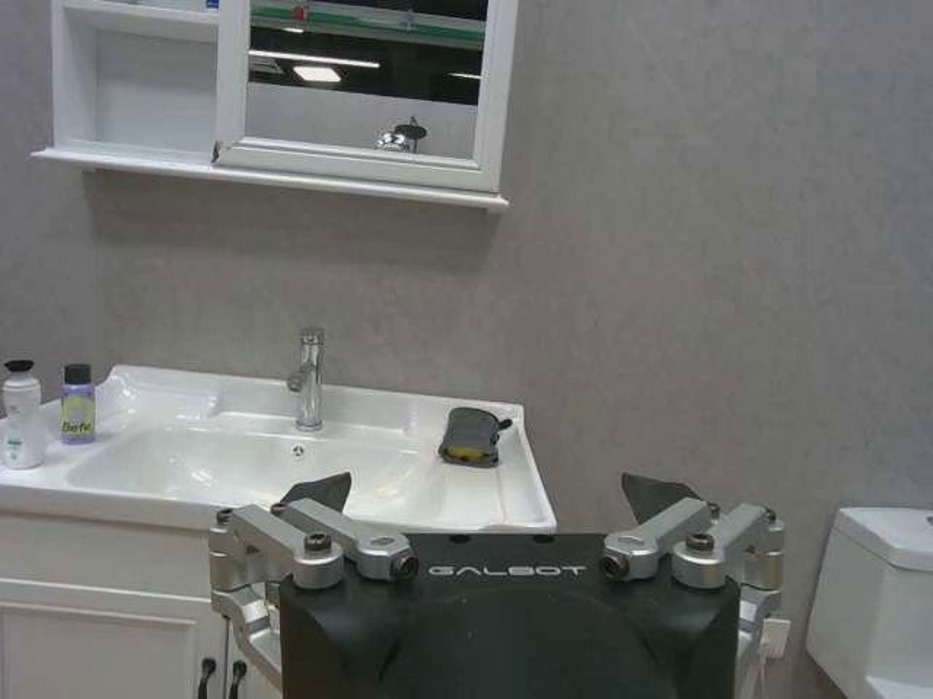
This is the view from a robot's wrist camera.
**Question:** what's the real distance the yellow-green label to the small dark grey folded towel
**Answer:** 612 mm

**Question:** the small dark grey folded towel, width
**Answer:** 93 mm

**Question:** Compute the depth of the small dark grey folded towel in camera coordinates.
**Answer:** 980 mm

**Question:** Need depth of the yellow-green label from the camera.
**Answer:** 854 mm

